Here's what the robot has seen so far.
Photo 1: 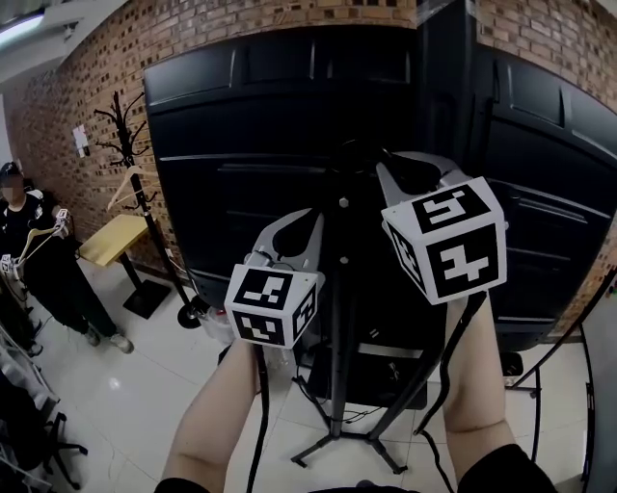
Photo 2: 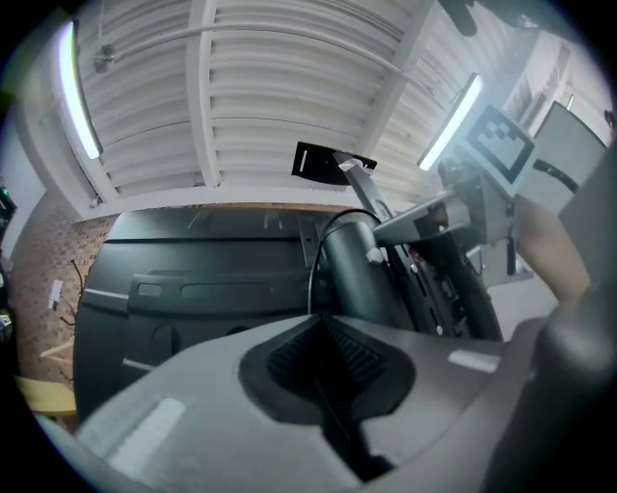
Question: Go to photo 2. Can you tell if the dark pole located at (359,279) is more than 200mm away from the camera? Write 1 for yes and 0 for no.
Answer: 0

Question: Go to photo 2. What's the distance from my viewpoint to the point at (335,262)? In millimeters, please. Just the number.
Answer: 131

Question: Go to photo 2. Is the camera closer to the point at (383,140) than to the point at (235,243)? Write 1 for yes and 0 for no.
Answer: 0

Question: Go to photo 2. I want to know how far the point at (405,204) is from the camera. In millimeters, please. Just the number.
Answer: 1876

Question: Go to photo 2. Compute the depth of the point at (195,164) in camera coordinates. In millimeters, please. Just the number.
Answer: 1096

